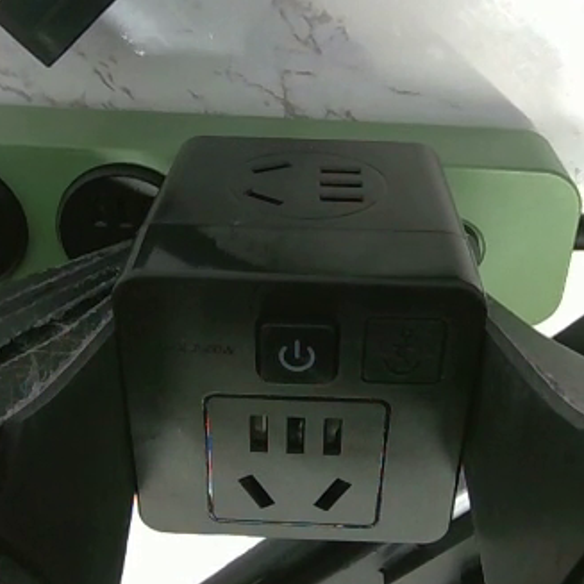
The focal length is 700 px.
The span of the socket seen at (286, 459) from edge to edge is 3.1 centimetres.
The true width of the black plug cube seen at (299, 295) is 5.8 centimetres.
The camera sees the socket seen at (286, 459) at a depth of 12.2 centimetres.
